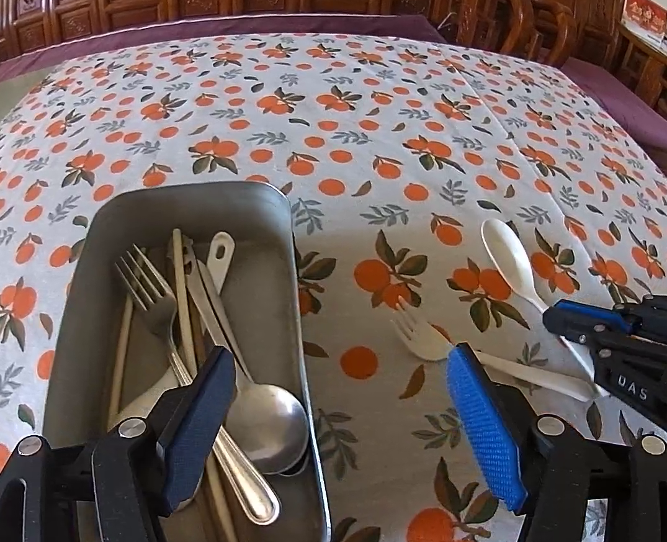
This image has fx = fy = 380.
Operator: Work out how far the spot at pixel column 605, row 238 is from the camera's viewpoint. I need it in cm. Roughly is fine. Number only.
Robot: 30
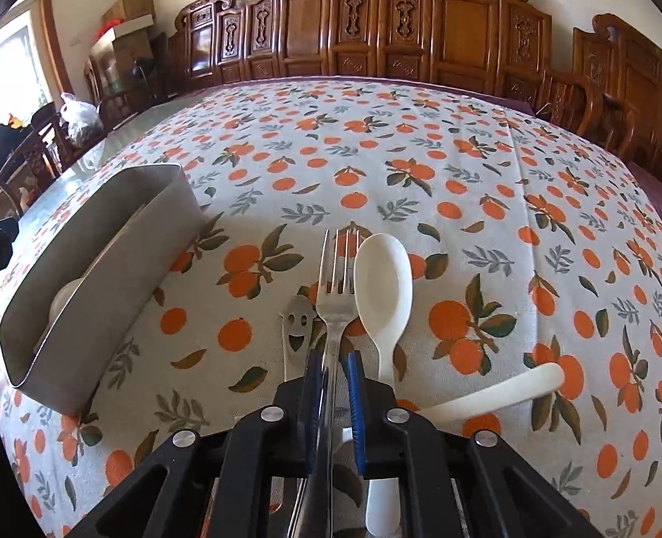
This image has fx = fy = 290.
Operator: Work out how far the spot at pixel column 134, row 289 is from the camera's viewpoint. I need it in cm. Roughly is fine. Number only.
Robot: 16
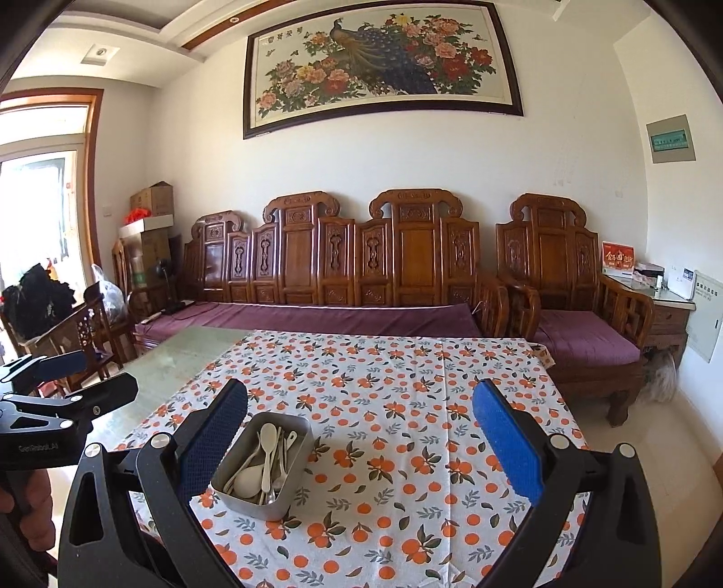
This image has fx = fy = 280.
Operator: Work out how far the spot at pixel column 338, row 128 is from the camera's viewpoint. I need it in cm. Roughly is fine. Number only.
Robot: 144
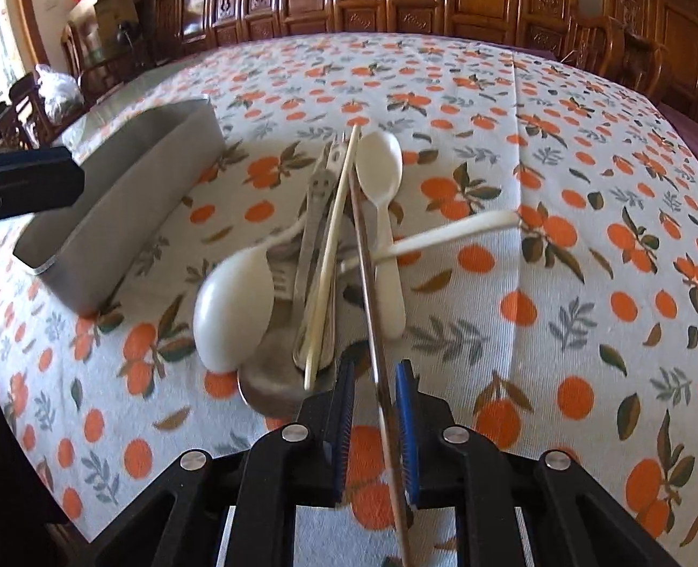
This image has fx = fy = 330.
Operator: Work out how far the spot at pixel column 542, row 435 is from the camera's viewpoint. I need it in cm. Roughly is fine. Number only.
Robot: 11
